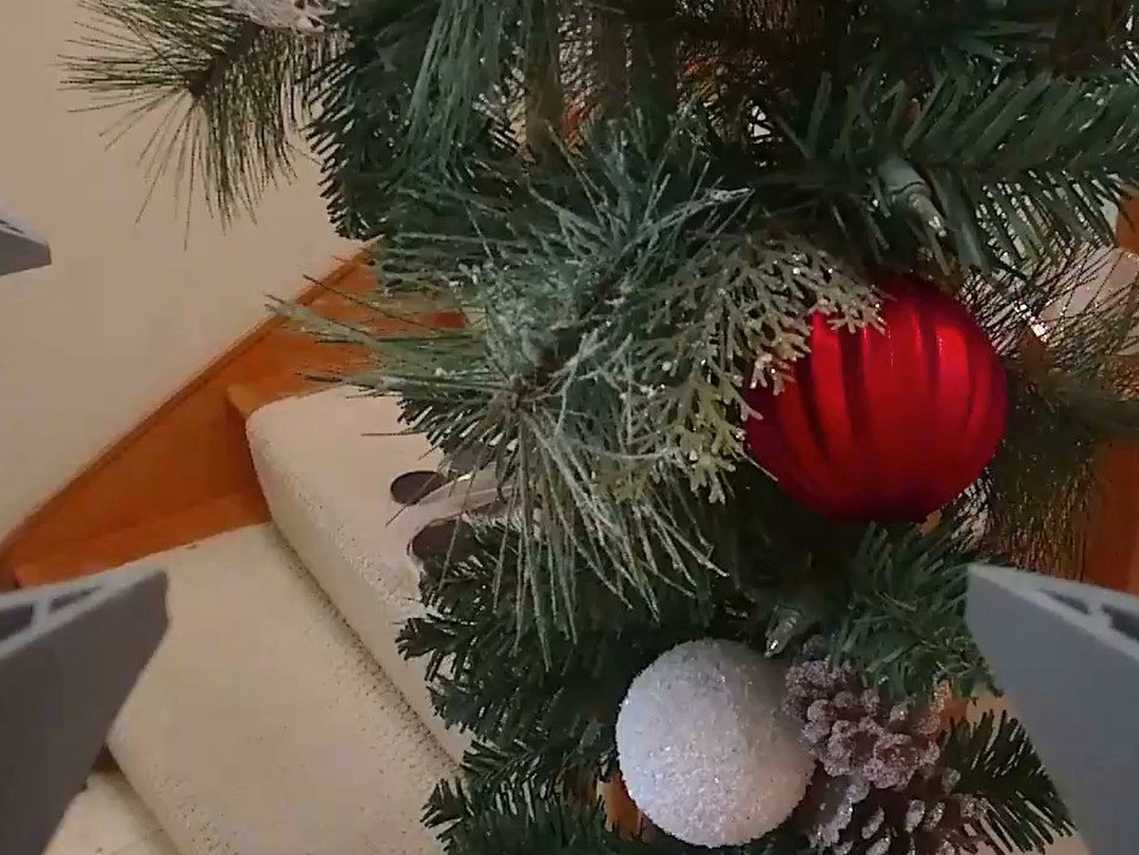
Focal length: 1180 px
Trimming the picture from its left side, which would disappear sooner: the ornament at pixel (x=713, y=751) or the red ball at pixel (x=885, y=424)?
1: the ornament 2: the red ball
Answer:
1: the ornament
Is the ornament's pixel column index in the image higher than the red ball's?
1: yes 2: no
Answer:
2: no
